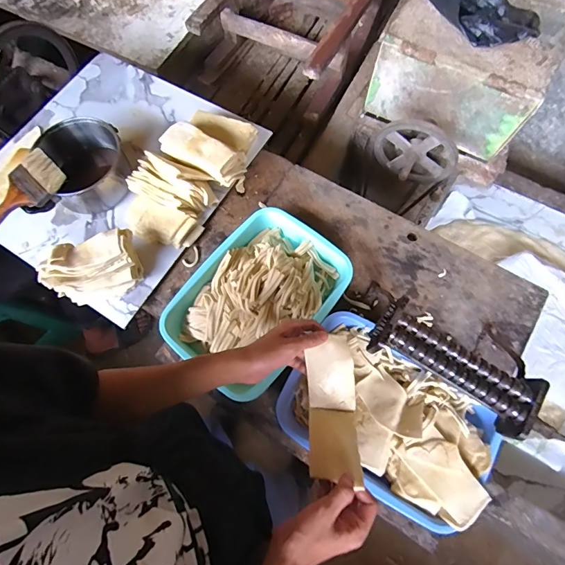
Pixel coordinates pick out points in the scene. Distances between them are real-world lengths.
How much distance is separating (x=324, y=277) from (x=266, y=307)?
0.13 m

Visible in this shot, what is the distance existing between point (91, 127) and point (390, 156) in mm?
718

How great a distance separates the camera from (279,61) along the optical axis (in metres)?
1.36

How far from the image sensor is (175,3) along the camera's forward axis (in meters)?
1.23

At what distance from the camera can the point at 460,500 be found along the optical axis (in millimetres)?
554

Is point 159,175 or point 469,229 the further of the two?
point 469,229

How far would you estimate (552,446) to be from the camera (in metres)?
1.33

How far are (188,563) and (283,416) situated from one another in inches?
9.97

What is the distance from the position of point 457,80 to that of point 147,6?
3.371 ft

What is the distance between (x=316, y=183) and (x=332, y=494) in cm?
54.8

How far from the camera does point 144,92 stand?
2.787ft

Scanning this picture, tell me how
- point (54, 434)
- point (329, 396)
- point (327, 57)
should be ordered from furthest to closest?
point (327, 57) > point (329, 396) > point (54, 434)

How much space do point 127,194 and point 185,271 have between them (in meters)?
0.20

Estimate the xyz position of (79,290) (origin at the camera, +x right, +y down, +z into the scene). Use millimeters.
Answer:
(-348, 13, 657)

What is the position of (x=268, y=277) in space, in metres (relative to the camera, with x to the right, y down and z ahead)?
(-0.024, -0.008, 0.647)

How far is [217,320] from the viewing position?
0.65m

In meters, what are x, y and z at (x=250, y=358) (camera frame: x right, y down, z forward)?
(-0.041, 0.098, 0.503)

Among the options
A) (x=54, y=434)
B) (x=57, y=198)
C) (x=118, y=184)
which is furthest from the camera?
(x=118, y=184)

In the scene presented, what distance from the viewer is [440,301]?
69.3 centimetres

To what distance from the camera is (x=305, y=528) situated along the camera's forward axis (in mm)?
437

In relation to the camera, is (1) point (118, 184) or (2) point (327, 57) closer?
(1) point (118, 184)

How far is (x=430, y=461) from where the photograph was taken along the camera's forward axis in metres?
0.56

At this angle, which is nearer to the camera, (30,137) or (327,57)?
(30,137)
